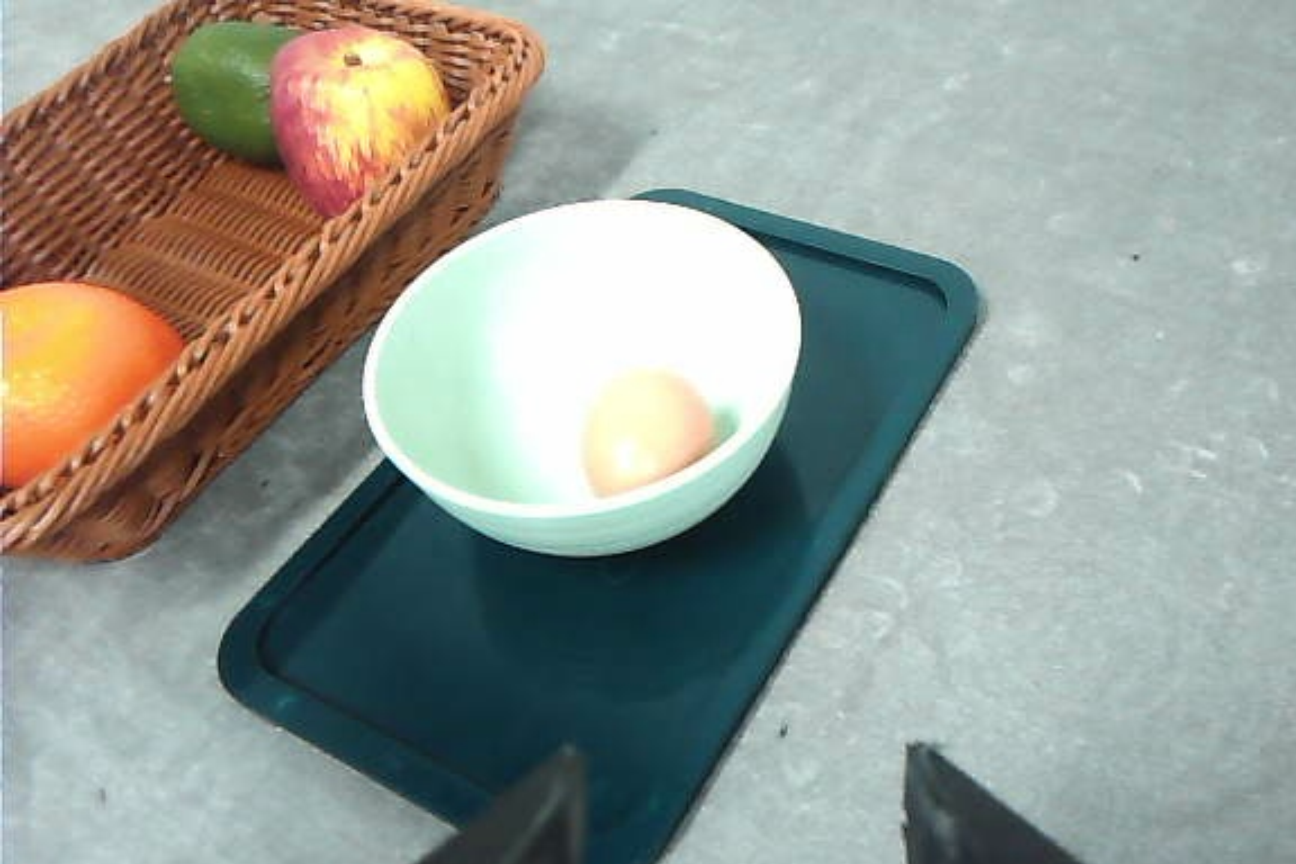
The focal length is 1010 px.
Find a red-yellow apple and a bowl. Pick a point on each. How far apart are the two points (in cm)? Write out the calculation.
Red-yellow apple: at (356, 95), depth ≈ 38.4 cm
Bowl: at (491, 354), depth ≈ 34.9 cm
Difference across the image ≈ 11.9 cm
Depth difference = 38.4 - 34.9 = 3.5 cm
Distance = √(difference across the image² + depth difference²) = √(11.9² + 3.5²) = 12.4 cm
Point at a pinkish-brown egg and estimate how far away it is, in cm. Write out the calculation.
Position in the image: (646, 426)
Opposite edges: (583, 448), (703, 403)
Span in pixels = √((703 - 583)² + (448 - 403)²) = 128 px
Real span ≈ 4.2 cm
Distance from the camera = focal length · real span / span in pixels = 1010 · 4.2 / 128 = 33.1 cm
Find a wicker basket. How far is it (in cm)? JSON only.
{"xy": [118, 201], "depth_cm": 44.7}
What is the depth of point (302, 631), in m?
0.33
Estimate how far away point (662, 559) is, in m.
0.34
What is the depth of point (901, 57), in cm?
49.5
